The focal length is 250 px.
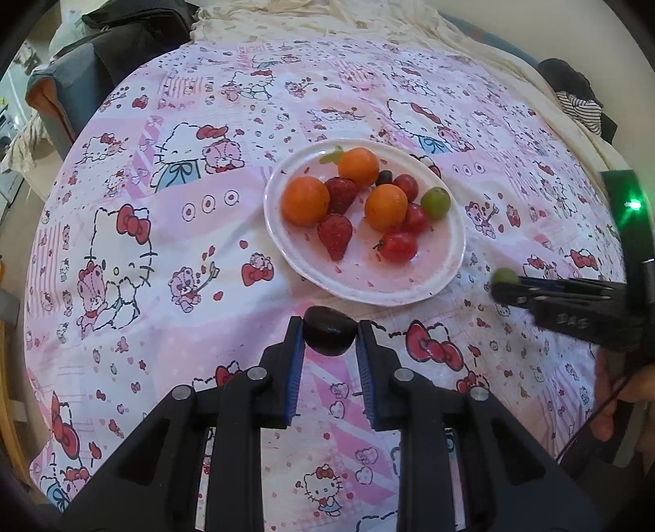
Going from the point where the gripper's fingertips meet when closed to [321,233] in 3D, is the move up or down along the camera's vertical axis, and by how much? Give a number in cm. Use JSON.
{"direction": "up", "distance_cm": 6.0}

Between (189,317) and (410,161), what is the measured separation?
0.279 m

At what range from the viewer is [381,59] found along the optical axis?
0.443m

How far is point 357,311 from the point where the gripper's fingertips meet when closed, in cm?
7.1

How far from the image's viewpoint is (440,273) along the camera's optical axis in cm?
21.0

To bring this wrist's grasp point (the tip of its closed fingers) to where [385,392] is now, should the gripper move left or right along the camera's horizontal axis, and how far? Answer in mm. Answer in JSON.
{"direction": "right", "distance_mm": 18}

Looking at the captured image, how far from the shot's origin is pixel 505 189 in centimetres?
27.3

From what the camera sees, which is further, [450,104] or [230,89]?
[450,104]

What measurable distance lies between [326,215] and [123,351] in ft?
0.668

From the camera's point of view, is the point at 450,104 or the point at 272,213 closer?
the point at 272,213

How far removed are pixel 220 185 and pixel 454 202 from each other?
24.5 cm

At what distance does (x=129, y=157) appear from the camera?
209 millimetres

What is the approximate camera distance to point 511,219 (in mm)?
269

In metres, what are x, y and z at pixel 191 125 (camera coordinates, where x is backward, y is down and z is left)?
(-0.264, -0.183, 0.184)

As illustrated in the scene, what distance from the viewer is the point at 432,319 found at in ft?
0.672

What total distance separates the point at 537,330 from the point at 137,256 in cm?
40.6

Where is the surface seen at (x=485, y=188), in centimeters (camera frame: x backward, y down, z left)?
(-27.6, -9.7, -20.6)

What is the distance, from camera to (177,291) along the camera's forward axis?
0.182 meters

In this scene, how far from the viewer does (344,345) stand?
11.4 centimetres

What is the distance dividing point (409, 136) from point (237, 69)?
369 mm

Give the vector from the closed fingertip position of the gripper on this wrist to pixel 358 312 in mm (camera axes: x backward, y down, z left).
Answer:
(-66, 5, -23)

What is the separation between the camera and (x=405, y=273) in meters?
0.223

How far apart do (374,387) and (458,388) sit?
0.139 m

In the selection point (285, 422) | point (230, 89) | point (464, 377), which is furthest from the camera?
point (230, 89)

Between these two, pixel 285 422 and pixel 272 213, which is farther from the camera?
pixel 272 213

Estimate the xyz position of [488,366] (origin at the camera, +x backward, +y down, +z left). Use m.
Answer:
(-0.176, 0.092, -0.141)

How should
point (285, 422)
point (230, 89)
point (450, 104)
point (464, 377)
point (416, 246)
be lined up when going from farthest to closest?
point (450, 104)
point (230, 89)
point (416, 246)
point (464, 377)
point (285, 422)
